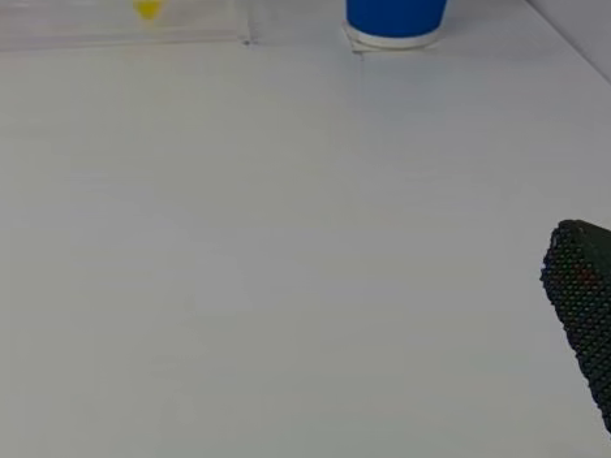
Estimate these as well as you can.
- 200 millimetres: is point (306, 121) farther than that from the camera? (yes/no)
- yes
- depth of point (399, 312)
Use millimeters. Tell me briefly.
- I'd say 337 millimetres.
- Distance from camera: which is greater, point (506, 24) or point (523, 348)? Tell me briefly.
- My answer is point (506, 24).
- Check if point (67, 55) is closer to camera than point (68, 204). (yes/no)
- no
